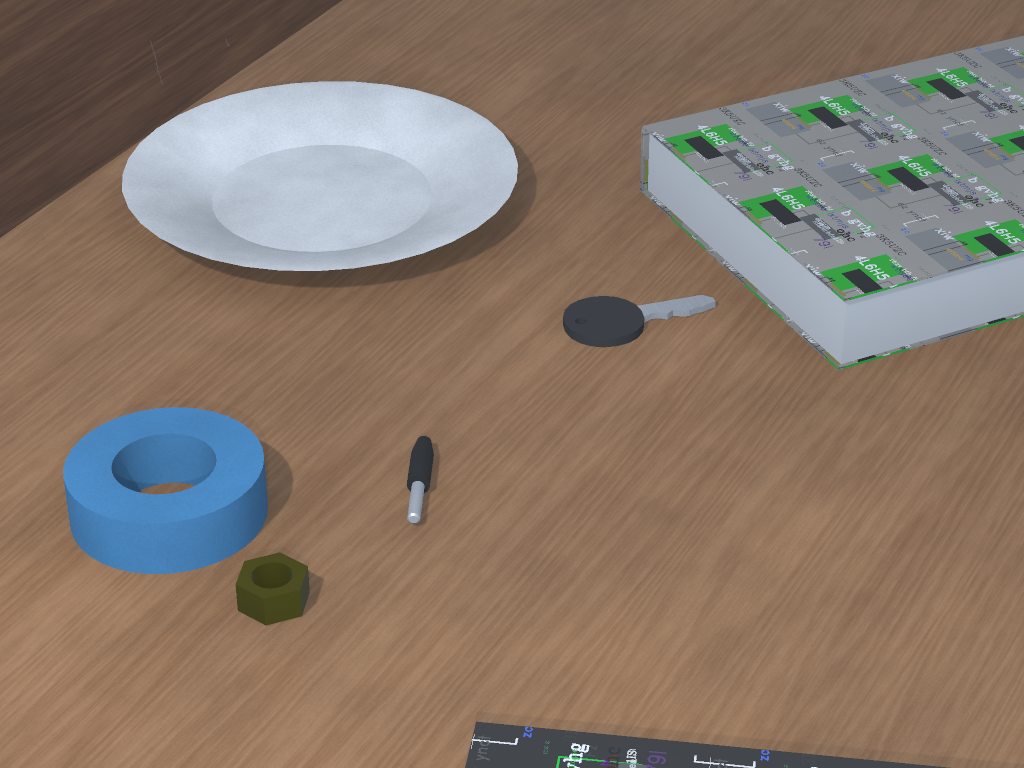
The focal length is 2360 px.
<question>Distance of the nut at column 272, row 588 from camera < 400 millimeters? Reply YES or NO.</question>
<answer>NO</answer>
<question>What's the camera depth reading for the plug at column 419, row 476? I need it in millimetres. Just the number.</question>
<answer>738</answer>
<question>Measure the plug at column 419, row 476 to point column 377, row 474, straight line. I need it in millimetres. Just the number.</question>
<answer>19</answer>
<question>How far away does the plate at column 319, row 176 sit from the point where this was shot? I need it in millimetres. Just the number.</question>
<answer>907</answer>
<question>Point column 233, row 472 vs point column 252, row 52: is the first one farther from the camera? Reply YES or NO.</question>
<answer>NO</answer>
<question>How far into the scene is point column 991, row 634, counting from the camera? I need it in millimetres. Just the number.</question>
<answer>684</answer>
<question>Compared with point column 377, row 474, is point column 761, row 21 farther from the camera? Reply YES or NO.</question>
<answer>YES</answer>
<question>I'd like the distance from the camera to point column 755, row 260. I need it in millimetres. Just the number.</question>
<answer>838</answer>
